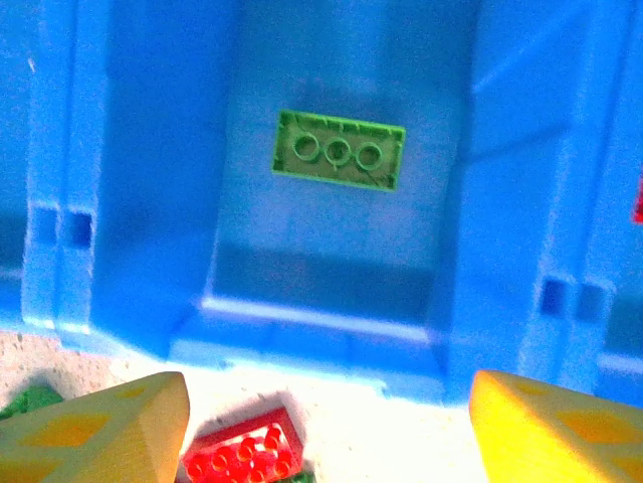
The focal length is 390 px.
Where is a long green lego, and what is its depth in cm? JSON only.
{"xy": [323, 148], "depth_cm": 19.9}
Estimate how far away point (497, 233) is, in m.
0.15
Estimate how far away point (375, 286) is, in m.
0.22
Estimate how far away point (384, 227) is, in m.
0.22
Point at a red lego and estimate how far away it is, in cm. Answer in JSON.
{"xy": [259, 450], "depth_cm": 22.2}
